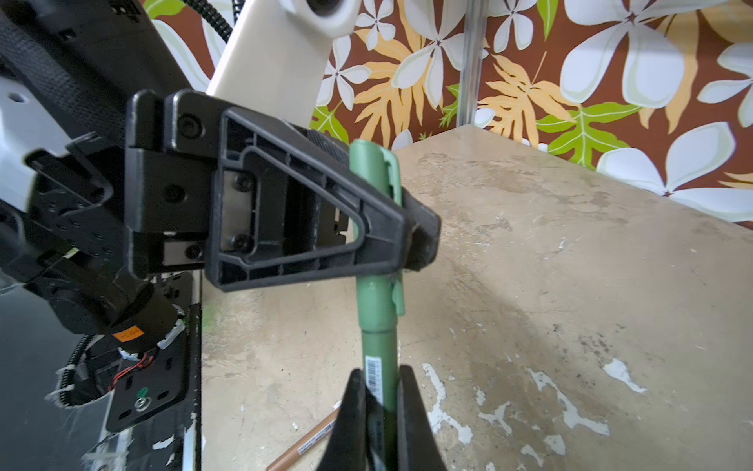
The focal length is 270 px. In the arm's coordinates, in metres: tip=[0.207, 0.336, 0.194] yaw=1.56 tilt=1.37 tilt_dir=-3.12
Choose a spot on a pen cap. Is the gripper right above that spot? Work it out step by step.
Pen cap: pixel (373, 297)
Going straight down, the gripper lands at: (372, 385)
Error right in the image ≈ 0.005 m
Error up in the image ≈ 0.009 m
Image right, in the arm's axes = (cos(yaw), sin(yaw)) = (cos(1.56), sin(1.56)) = (0.011, 1.000)
Image up, in the arm's axes = (-sin(yaw), cos(yaw)) = (-1.000, 0.011)
Move = error right × image right + error up × image up = 0.005 × (0.011, 1.000) + 0.009 × (-1.000, 0.011) = (-0.009, 0.005) m
New position = tip + move = (0.207, 0.336) + (-0.009, 0.005) = (0.198, 0.341) m
Length of the move = √((-0.009)² + 0.005²) = 0.010 m
Lined up (within 0.02 m)? 0.010 < 0.02, so yes
